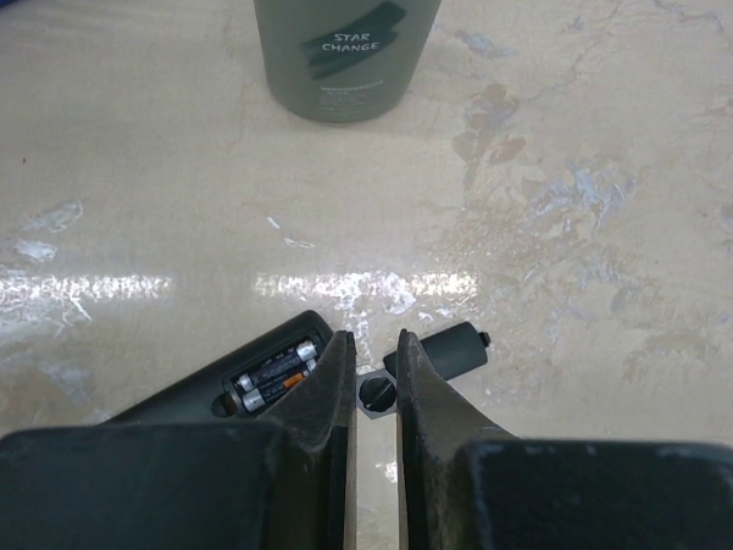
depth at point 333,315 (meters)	0.278
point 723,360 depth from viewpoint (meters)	0.302
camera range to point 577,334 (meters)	0.293
